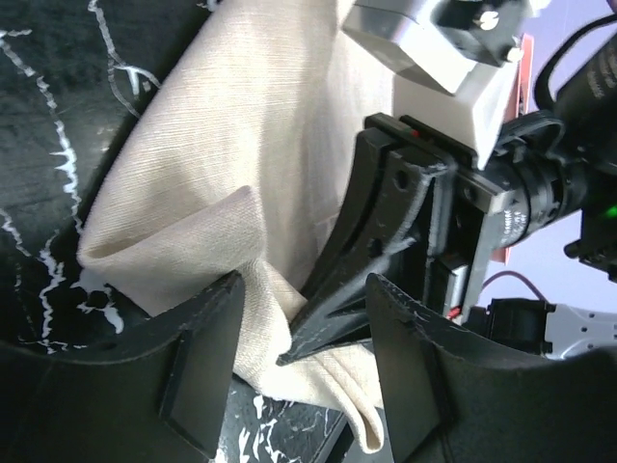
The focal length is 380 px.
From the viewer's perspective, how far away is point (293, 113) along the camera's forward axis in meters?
0.19

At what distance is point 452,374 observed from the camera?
0.221 ft

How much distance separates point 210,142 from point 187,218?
0.123 ft

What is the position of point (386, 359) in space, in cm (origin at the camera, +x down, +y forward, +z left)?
(3.9, 11.8, -2.4)

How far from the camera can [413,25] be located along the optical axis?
0.13m

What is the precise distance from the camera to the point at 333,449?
0.991ft

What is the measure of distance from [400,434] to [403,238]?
0.09 m

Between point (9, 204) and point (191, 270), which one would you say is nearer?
point (9, 204)

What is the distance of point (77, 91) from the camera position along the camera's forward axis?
0.11 m

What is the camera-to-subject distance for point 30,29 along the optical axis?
3.91 inches

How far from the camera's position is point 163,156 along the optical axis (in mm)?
130

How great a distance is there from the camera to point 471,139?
0.488 ft

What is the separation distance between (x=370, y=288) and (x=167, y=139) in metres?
0.09

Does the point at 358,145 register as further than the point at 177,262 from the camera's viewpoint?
Yes

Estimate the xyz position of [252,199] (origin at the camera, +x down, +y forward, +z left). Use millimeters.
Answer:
(-12, 127, 20)

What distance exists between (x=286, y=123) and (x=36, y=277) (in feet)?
0.40

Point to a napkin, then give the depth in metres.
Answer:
(250,144), 0.167 metres

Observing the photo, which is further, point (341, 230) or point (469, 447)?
point (341, 230)
